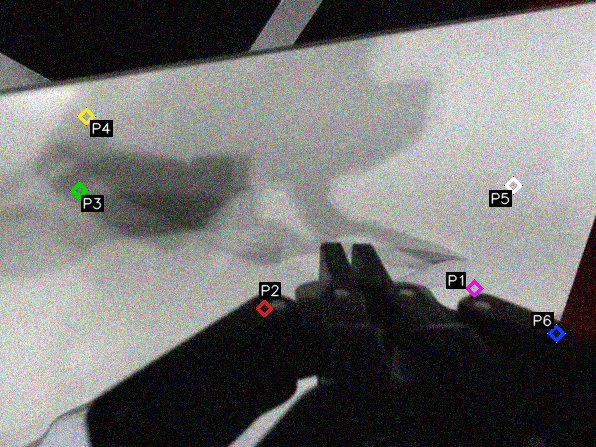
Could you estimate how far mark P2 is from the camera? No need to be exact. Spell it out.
five inches
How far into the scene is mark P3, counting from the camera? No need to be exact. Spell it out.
seven inches
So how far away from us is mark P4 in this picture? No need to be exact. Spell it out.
seven inches
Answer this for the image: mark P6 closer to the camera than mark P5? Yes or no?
yes
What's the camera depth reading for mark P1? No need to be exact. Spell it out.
twelve inches
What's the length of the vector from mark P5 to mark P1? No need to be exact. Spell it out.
three inches
